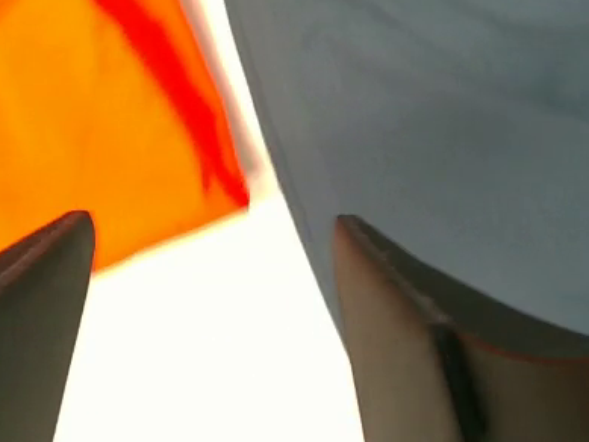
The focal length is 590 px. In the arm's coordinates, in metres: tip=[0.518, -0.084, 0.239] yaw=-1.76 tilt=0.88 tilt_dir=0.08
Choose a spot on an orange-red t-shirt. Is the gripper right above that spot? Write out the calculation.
Orange-red t-shirt: pixel (29, 130)
Where the gripper would land: (336, 169)
Offset right in the picture ≈ -0.167 m
Offset up in the picture ≈ 0.022 m
Picture right, in the arm's axes = (cos(yaw), sin(yaw)) = (cos(-1.76), sin(-1.76)) = (-0.188, -0.982)
Picture up, in the arm's axes = (-sin(yaw), cos(yaw)) = (0.982, -0.188)
Move = offset right × picture right + offset up × picture up = -0.167 × (-0.188, -0.982) + 0.022 × (0.982, -0.188) = (0.053, 0.160) m
Target = tip + move = (0.518, -0.084) + (0.053, 0.160) = (0.571, 0.076) m
Length of the move = √(0.053² + 0.160²) = 0.169 m
Lined up (within 0.02 m)? 0.169 ≥ 0.02, so no
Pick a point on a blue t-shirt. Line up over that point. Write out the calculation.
Blue t-shirt: pixel (483, 55)
Where the gripper would land: (336, 169)
Offset right in the picture ≈ 0.079 m
Offset up in the picture ≈ 0.063 m
Picture right, in the arm's axes = (cos(yaw), sin(yaw)) = (cos(-1.76), sin(-1.76)) = (-0.188, -0.982)
Picture up, in the arm's axes = (-sin(yaw), cos(yaw)) = (0.982, -0.188)
Move = offset right × picture right + offset up × picture up = 0.079 × (-0.188, -0.982) + 0.063 × (0.982, -0.188) = (0.047, -0.089) m
Target = tip + move = (0.518, -0.084) + (0.047, -0.089) = (0.565, -0.173) m
Length of the move = √(0.047² + (-0.089)²) = 0.101 m
Lined up to begin with (within 0.02 m)? 0.101 ≥ 0.02, so no
